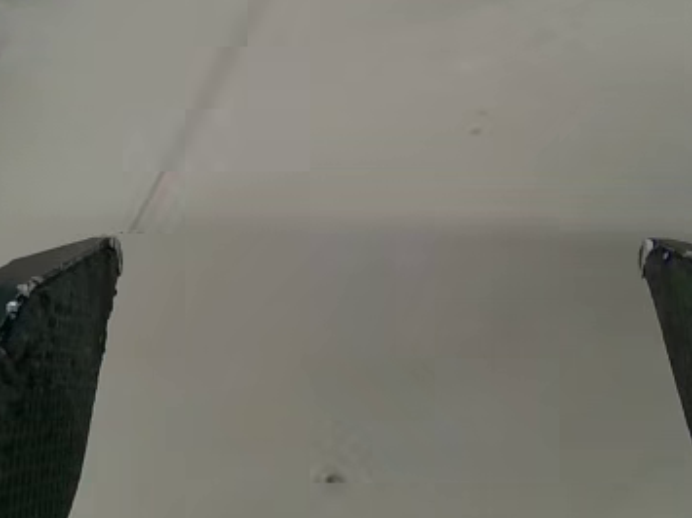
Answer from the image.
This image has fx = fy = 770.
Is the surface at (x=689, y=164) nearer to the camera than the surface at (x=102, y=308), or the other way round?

The surface at (x=102, y=308)

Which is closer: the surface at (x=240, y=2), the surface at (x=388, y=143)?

The surface at (x=388, y=143)

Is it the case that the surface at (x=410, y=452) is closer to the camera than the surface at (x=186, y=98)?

Yes

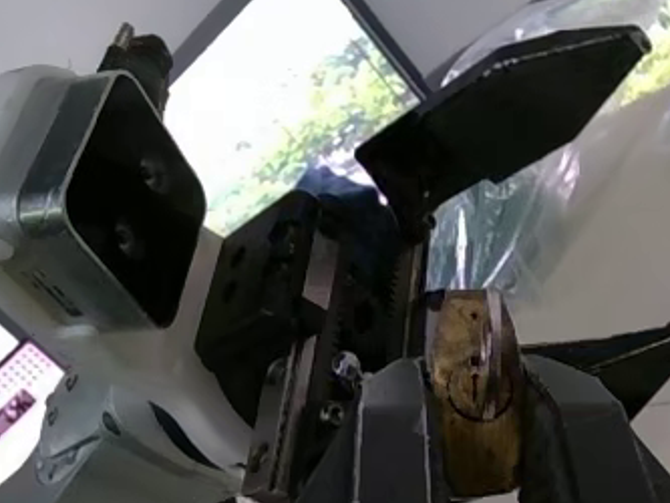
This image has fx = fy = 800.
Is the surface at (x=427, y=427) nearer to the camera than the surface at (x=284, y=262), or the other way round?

The surface at (x=427, y=427)

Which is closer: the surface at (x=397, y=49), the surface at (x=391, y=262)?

The surface at (x=391, y=262)

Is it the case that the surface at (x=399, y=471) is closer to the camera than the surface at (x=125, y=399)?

Yes

